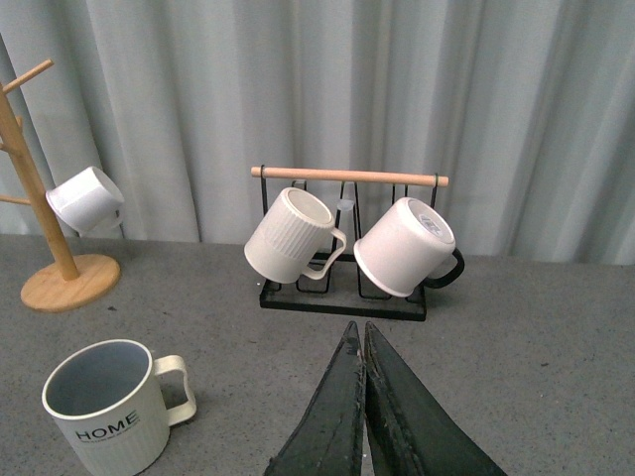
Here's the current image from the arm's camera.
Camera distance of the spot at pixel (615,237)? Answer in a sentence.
The depth is 62.9 cm.
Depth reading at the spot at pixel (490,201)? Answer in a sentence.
It's 62.9 cm away.
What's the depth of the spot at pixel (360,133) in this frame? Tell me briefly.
Depth: 59.4 cm.
